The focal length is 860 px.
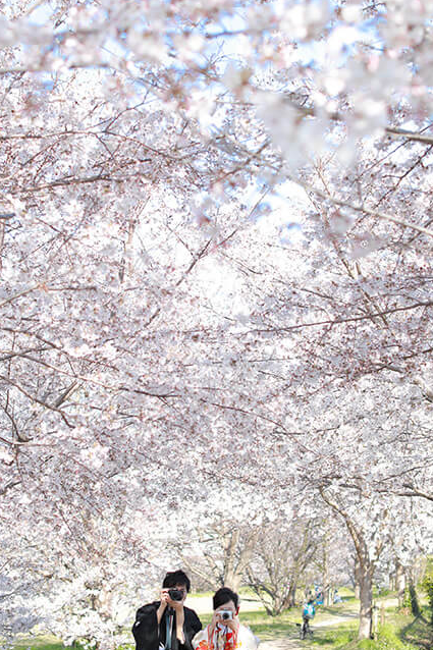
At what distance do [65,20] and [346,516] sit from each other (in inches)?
610

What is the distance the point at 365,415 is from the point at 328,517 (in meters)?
11.7

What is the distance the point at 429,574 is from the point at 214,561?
6.88 m

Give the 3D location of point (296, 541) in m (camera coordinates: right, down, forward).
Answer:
(3.27, 8.82, 34.87)

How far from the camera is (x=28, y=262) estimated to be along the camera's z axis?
6.49 meters

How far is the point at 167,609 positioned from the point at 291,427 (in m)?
4.12

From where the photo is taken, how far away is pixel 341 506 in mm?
18369

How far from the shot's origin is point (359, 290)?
6.06 meters

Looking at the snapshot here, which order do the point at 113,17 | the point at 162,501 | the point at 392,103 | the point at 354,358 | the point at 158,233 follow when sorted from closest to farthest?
the point at 113,17, the point at 392,103, the point at 354,358, the point at 158,233, the point at 162,501

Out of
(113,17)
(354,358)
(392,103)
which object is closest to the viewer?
(113,17)

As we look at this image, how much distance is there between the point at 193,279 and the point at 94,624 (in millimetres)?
8152

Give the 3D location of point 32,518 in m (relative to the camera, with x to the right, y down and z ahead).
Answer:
(-1.56, 1.63, 7.18)

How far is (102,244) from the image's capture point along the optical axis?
625cm

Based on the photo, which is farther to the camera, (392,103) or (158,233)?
(158,233)

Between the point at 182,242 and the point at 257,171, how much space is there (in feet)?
11.5

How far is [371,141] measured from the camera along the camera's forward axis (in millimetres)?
5254

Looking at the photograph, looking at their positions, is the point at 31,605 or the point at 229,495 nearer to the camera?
the point at 31,605

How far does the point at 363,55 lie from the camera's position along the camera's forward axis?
265 centimetres

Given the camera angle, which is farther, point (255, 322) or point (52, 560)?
point (52, 560)

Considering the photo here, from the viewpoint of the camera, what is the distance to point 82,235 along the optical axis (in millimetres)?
5406

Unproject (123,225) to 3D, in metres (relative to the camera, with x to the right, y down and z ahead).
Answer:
(-0.69, -0.74, 6.38)

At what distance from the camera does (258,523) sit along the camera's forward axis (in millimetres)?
20213

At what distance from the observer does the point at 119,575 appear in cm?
1324
